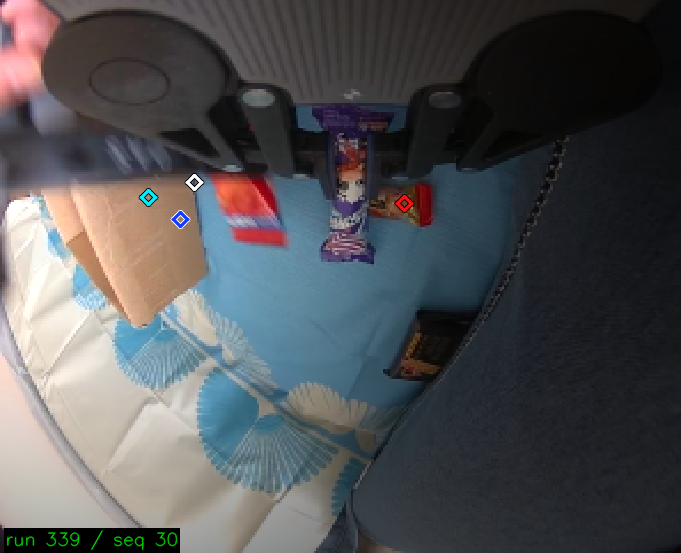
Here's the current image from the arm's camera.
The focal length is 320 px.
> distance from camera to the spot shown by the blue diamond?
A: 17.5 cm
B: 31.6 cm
B
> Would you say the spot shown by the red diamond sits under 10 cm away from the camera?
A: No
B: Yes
A
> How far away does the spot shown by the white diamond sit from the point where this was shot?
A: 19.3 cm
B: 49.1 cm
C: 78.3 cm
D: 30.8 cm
D
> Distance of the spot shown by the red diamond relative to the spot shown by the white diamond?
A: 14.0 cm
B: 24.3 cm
B
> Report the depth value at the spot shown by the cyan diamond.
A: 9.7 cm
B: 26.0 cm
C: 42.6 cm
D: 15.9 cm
B
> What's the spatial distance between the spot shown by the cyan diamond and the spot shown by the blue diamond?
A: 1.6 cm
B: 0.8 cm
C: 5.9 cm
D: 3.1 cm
C
